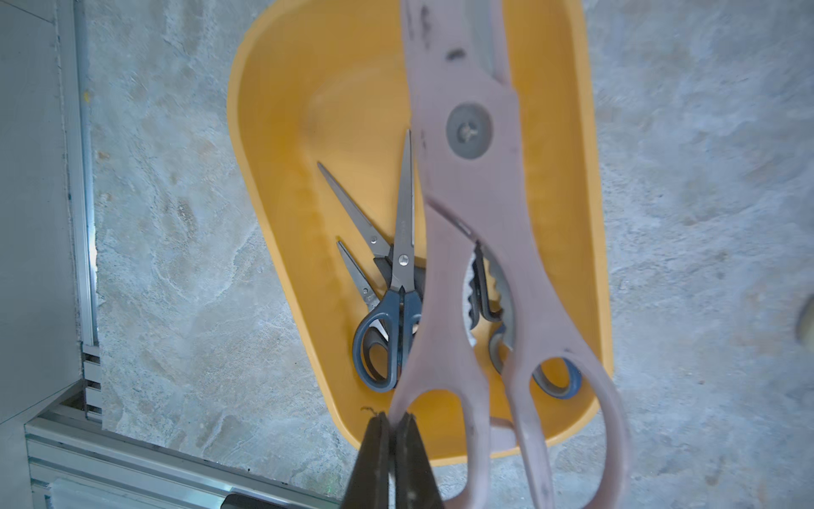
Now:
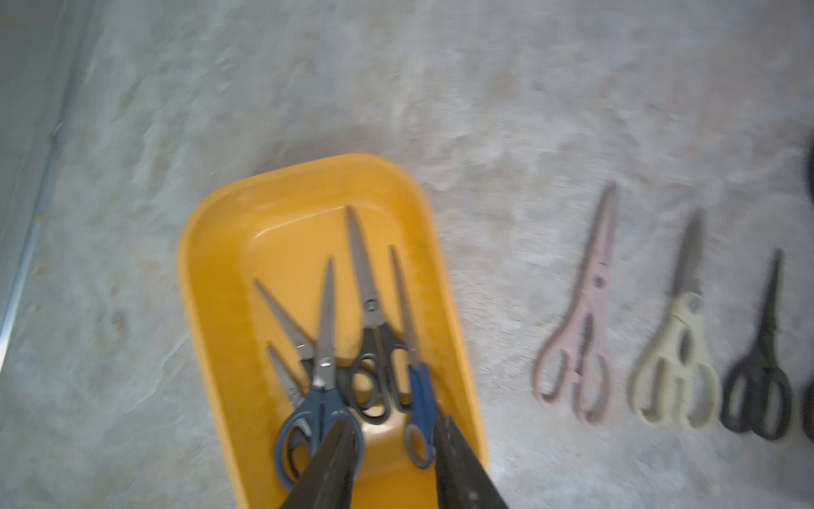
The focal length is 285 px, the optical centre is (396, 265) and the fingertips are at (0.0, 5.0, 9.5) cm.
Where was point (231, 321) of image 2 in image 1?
[297, 211]
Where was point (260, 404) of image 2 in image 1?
[334, 301]
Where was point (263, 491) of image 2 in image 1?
[344, 384]
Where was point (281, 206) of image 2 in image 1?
[341, 57]
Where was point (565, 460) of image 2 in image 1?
[682, 385]
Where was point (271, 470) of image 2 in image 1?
[351, 366]
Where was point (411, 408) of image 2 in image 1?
[499, 318]
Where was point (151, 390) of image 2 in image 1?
[226, 283]
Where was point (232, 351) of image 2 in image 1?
[301, 245]
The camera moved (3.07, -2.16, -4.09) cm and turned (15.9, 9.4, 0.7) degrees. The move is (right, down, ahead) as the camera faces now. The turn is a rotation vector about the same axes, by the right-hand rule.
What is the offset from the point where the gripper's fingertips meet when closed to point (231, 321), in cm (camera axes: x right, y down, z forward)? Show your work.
Match in image 1: (297, 211)
Lens distortion: small, but non-square pixels can throw off triangulation
Depth by eye ≈ 21.3 cm
Right of the camera ≈ -12.3 cm
Down from the camera ≈ 3.9 cm
Offset = (right, down, depth) - fingertips = (-12.3, 3.9, 21.3) - (0.0, 5.0, 9.5) = (-12.3, -1.1, 11.8) cm
Would closing now pinch that exact spot? no
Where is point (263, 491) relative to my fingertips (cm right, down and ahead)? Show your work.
Match in image 1: (344, 384)
Lens distortion: small, but non-square pixels can throw off triangulation
Depth by eye ≈ 19.0 cm
Right of the camera ≈ -8.9 cm
Down from the camera ≈ 14.1 cm
Offset = (right, down, depth) - fingertips = (-8.9, 14.1, 19.0) - (0.0, 5.0, 9.5) = (-8.9, 9.1, 9.5) cm
Would closing now pinch that exact spot? no
